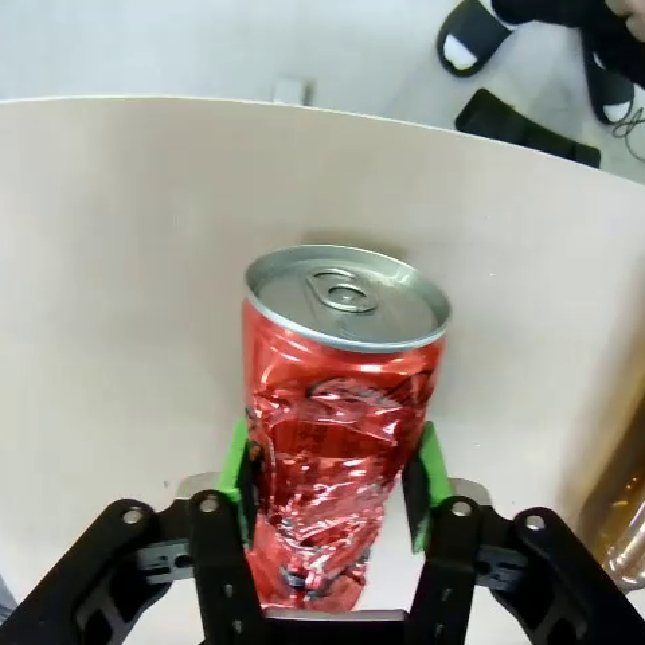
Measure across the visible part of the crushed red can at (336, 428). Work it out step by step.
True span: about 4.4 cm
Endpoints: (247, 419), (419, 438)
Span in pixels = sqrt((419 - 247)^2 + (438 - 419)^2) = 173 px
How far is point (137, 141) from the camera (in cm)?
11.6
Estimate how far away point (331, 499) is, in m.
0.118
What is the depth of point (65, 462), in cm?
17.9
